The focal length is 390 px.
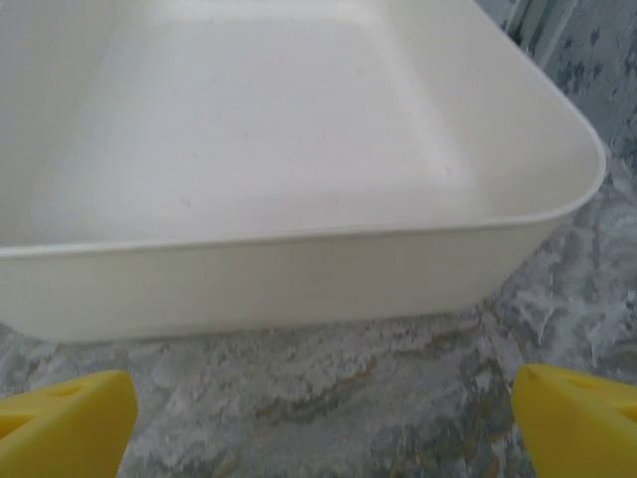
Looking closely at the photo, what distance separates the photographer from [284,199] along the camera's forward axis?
218mm

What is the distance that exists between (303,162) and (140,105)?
0.124 metres

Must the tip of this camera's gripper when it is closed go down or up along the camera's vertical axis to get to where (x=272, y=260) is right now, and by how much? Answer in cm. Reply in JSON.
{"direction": "up", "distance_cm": 2.9}

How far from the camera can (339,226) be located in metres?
0.208

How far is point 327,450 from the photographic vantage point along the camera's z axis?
14.3 centimetres

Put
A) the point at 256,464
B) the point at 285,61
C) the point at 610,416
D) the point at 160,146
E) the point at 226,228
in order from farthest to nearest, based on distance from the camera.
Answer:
the point at 285,61 > the point at 160,146 > the point at 226,228 > the point at 256,464 > the point at 610,416

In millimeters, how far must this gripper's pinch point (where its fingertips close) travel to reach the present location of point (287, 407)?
67

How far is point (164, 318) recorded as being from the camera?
0.472ft

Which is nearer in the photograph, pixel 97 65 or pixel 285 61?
pixel 97 65

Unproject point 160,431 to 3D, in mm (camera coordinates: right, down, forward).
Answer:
(-60, 72, 144)

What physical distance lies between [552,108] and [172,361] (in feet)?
0.616

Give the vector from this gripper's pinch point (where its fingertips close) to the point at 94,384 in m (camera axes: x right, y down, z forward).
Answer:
(-0.049, -0.004, -0.011)

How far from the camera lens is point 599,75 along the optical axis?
1.172 ft

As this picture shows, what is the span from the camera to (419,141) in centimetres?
25.6

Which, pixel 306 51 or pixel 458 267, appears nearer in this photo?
pixel 458 267

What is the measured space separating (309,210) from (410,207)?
5.7 centimetres

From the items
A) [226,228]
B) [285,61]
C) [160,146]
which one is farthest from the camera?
[285,61]

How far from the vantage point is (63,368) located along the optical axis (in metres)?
0.157

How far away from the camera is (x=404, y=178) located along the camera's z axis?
234 millimetres

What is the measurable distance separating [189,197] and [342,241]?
0.131m

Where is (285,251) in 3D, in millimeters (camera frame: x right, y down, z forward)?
(-10, 4, 114)

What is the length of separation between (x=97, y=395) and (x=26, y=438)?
0.017m

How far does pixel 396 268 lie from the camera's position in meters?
0.131

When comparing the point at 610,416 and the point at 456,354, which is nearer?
the point at 610,416

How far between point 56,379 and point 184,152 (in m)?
0.139

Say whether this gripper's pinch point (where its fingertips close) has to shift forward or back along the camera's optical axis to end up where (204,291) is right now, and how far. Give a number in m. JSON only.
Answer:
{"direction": "forward", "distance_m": 0.035}

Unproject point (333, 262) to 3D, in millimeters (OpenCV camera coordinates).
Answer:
(4, 7, 123)
